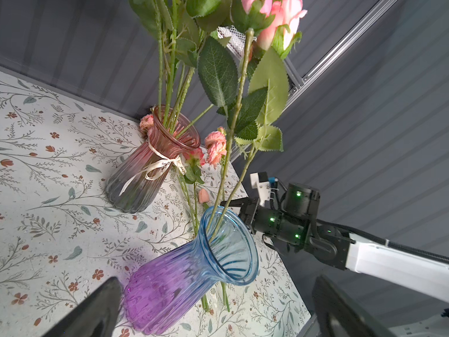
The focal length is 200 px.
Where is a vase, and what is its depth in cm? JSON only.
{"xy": [169, 284], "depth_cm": 26.9}
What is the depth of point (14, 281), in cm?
25.7
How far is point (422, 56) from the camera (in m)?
0.631
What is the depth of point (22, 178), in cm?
33.0
